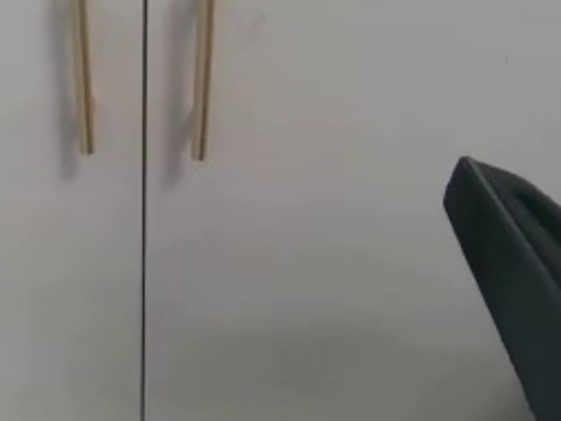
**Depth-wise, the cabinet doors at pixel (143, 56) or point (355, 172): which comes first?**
the cabinet doors at pixel (143, 56)

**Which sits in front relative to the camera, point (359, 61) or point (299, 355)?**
point (359, 61)

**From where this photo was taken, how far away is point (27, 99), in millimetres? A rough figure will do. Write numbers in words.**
four hundred ninety-five millimetres

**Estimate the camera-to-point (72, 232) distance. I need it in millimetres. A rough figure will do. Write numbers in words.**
five hundred seventy-eight millimetres

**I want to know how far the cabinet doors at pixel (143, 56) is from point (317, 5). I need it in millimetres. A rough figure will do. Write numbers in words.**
one hundred eighteen millimetres

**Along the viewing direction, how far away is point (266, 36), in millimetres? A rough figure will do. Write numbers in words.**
four hundred eighty-five millimetres

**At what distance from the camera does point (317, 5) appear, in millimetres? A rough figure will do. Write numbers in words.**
four hundred seventy-five millimetres

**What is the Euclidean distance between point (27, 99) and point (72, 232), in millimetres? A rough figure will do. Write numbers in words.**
one hundred twenty-nine millimetres

